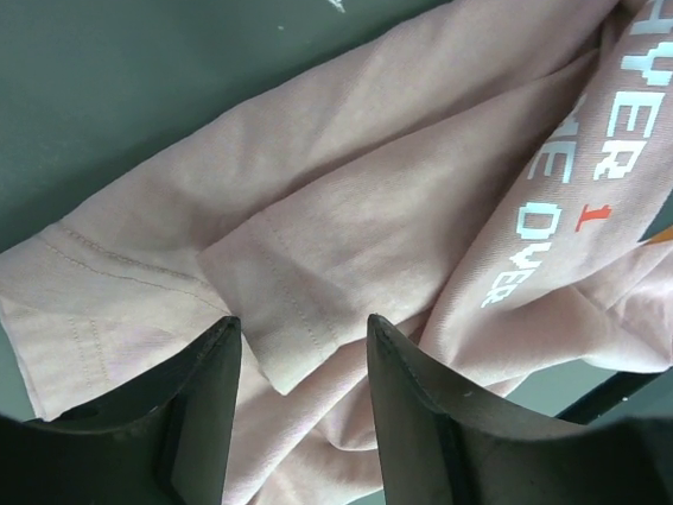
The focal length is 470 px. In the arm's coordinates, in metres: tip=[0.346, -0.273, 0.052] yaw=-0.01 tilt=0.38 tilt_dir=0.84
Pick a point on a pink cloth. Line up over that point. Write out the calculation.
Pink cloth: at (424, 183)
Where the gripper would land: (294, 306)
Offset right in the picture ~ 0.048 m
Offset up in the picture ~ 0.034 m
Picture right, in the arm's axes = (cos(yaw), sin(yaw)) = (cos(-0.01), sin(-0.01)) = (1.000, -0.010)
Picture up, in the arm's axes = (-sin(yaw), cos(yaw)) = (0.010, 1.000)
Move = offset right * picture right + offset up * picture up = 0.048 * (1.000, -0.010) + 0.034 * (0.010, 1.000) = (0.048, 0.034) m
Target = tip + move = (0.346, -0.273) + (0.048, 0.034) = (0.394, -0.239) m
Length of the move = sqrt(0.048**2 + 0.034**2) = 0.059 m
Already lined up (within 0.02 m)? 0.059 >= 0.02, so no
